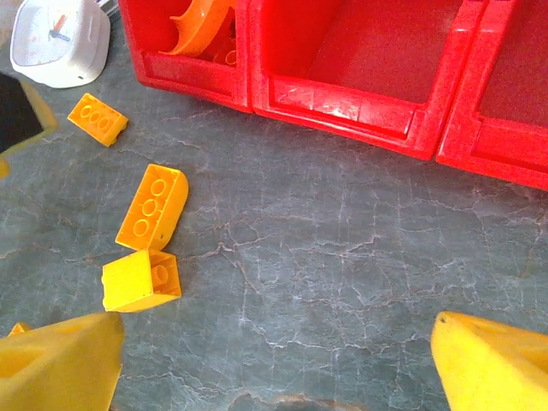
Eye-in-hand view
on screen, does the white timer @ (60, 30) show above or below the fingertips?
above
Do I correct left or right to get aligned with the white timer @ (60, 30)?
left
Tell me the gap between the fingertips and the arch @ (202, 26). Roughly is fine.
23 cm
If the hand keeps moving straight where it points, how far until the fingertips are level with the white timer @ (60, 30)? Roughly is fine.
31 cm
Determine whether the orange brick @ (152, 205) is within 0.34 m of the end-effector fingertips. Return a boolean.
true
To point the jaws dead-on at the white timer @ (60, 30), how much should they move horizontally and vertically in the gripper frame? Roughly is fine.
left: 22 cm, up: 8 cm
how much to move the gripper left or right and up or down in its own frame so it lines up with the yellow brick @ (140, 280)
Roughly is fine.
left: 9 cm, down: 7 cm
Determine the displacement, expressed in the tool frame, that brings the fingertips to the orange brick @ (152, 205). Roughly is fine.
left: 9 cm, down: 4 cm, forward: 16 cm
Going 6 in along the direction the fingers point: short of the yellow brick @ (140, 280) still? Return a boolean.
false
